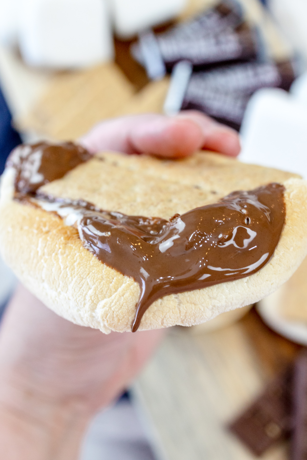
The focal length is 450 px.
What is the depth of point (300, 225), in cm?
9.4
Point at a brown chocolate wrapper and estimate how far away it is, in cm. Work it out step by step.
Pixel: (233, 88)
Opposite edges: (181, 106), (293, 69)
Size in pixels = √((293 - 181)² + (106 - 69)²) = 118 px
True size ≈ 6.3 cm
Depth = focal length × true size / size in pixels = 450 × 6.3 / 118 = 24.0 cm
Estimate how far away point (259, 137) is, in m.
0.184
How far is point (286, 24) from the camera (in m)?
0.278
